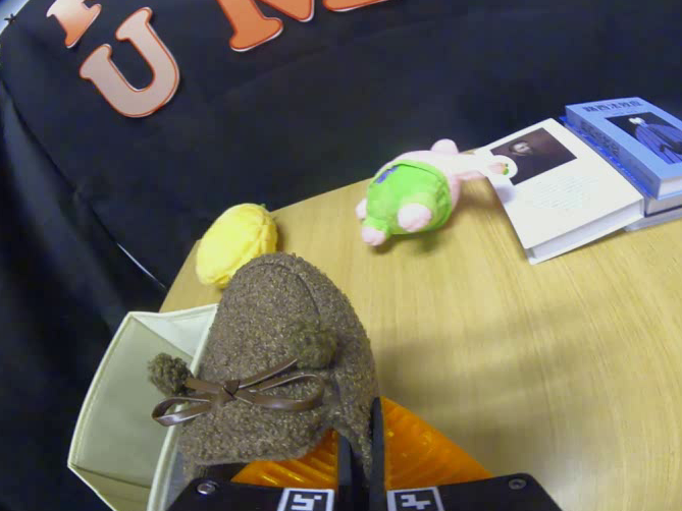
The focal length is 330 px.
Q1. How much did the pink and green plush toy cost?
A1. The photo can't show what the plush toy cost, so I can't tell.

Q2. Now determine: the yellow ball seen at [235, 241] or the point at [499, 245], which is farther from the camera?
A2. the yellow ball seen at [235, 241]

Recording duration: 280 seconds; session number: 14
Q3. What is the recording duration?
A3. 280 seconds

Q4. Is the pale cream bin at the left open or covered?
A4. It is open at the top.

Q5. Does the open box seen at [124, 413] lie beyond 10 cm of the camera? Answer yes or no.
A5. yes

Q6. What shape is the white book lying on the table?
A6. The white book is rectangular.

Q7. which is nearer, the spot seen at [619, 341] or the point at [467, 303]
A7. the spot seen at [619, 341]

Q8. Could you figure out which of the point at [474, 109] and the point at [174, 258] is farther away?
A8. the point at [174, 258]

